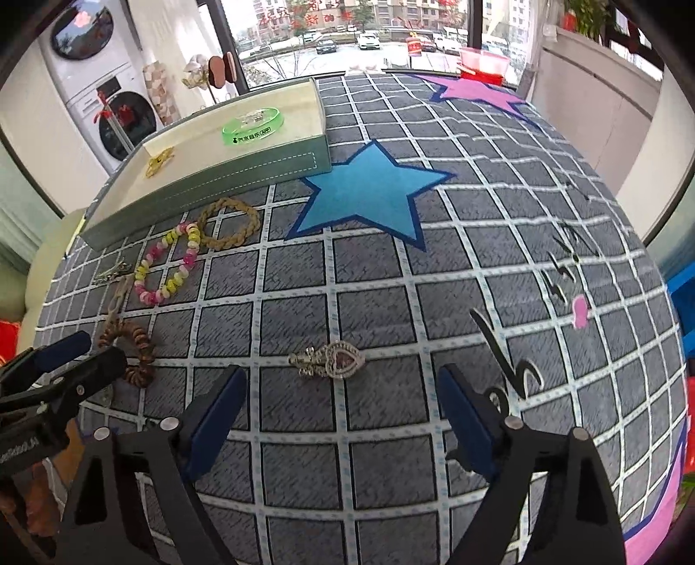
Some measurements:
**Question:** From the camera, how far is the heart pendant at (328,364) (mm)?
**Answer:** 127

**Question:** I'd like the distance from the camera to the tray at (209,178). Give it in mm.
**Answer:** 182

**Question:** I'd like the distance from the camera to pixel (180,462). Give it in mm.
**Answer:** 53

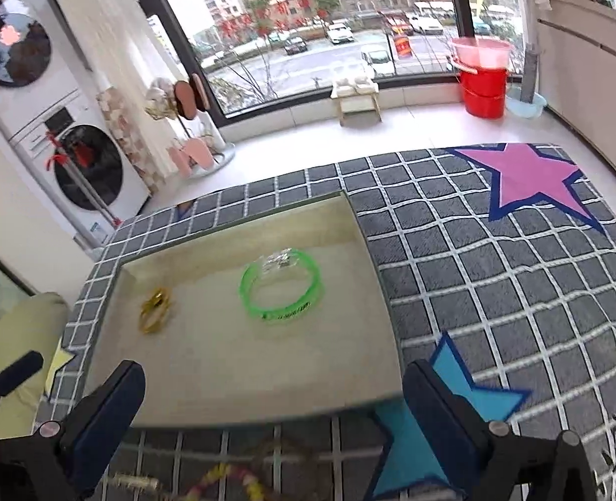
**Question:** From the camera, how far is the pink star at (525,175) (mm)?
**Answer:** 309

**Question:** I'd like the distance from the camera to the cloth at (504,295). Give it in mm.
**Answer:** 221

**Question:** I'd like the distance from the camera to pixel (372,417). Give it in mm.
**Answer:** 187

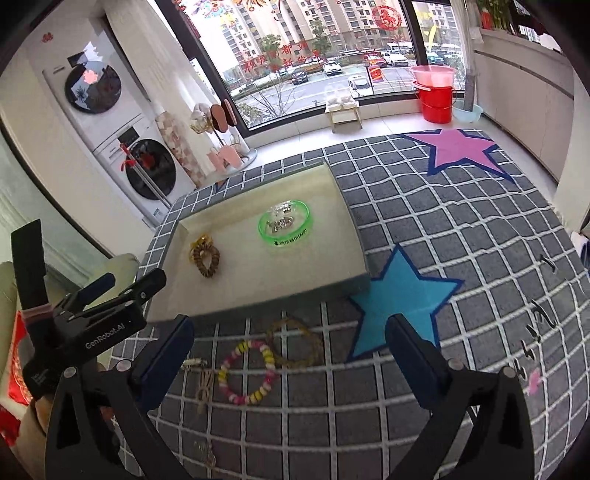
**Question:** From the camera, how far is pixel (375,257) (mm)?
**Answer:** 235

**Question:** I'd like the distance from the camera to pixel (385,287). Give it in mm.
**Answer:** 210

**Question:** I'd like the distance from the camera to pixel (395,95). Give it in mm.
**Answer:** 1409

